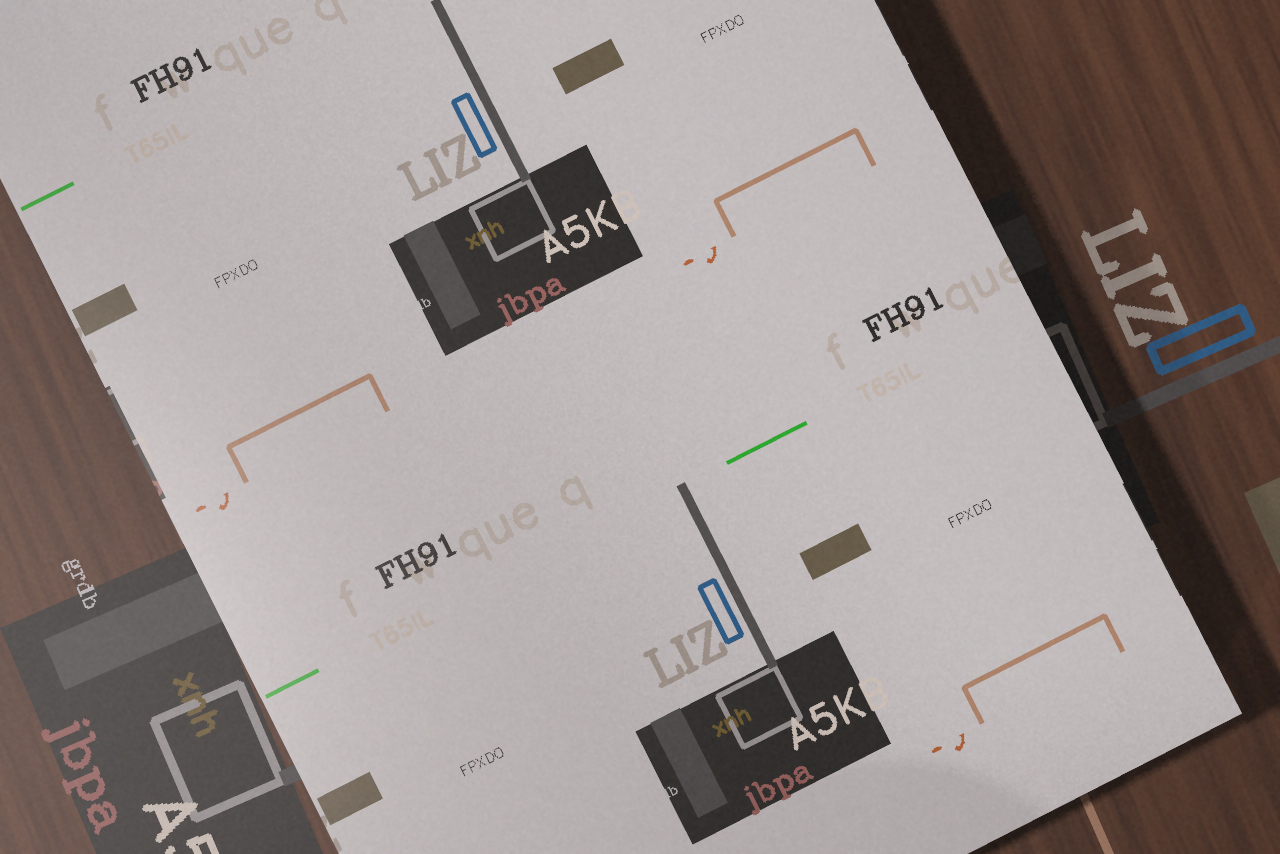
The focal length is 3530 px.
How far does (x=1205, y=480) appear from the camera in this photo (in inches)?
27.16

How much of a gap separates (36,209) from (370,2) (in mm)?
73

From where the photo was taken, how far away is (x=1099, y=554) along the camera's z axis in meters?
0.656

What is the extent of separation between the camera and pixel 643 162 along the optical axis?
0.659 meters

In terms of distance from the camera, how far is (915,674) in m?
0.655

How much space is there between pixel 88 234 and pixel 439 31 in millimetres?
76

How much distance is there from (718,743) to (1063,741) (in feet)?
0.210

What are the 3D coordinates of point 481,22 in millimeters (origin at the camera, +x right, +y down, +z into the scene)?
(-30, -76, 660)

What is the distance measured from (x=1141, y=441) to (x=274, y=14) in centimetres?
18.7

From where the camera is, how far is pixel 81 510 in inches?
27.10

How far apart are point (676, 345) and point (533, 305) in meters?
0.028

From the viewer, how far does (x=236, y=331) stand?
65.7cm

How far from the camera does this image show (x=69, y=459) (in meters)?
0.689

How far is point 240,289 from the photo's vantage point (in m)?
0.657

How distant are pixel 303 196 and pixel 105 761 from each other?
0.119 m

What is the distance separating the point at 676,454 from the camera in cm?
65.6

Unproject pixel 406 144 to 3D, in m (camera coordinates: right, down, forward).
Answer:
(-0.044, -0.053, 0.659)

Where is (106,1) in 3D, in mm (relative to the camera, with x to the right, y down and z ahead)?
(-100, -79, 659)
